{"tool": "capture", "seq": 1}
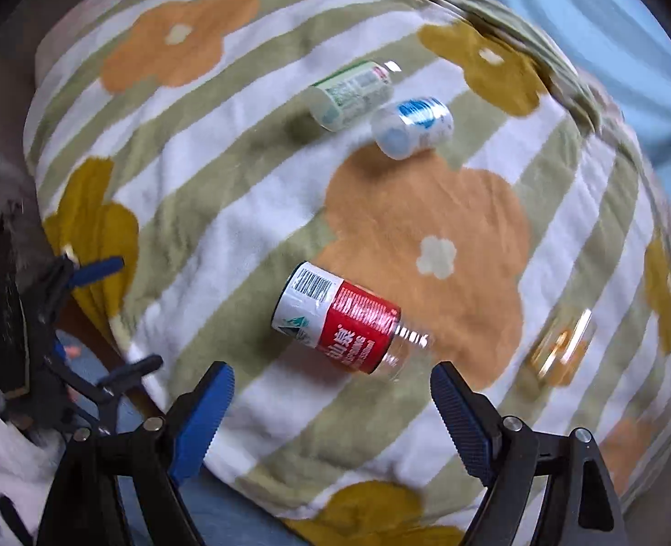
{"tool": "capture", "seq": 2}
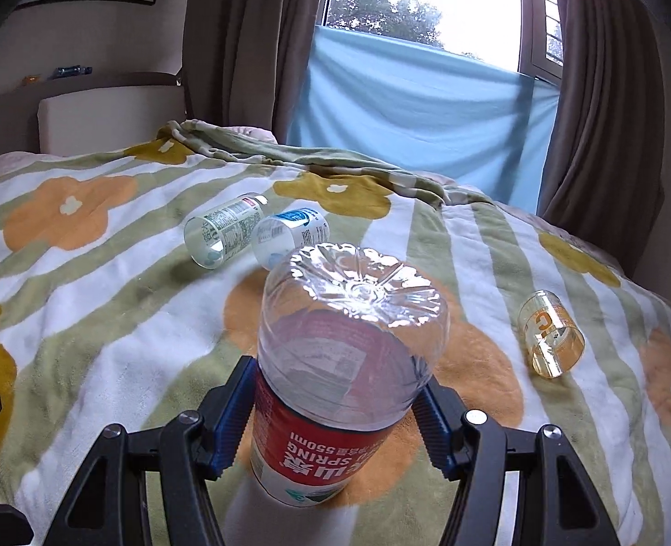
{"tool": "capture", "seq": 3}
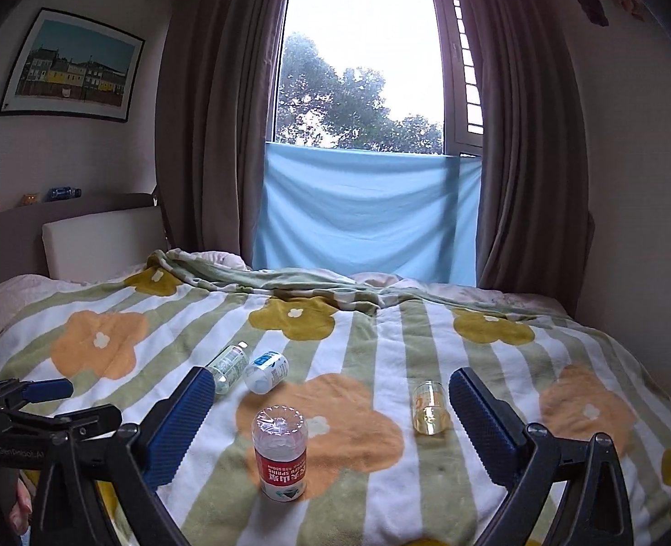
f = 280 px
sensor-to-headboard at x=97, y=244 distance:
0.766m.
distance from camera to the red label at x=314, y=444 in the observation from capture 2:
0.074m.
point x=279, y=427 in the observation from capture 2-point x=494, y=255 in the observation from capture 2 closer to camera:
Point x=279, y=427 in the observation from capture 2.
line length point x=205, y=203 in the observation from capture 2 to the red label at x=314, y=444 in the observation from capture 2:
0.456m.
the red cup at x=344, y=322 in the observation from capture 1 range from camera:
0.191m.
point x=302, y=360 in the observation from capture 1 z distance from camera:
0.242m.
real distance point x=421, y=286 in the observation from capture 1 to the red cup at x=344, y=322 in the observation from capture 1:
0.105m.
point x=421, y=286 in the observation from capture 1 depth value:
0.260m.
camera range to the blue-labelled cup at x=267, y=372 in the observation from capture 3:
0.452m.
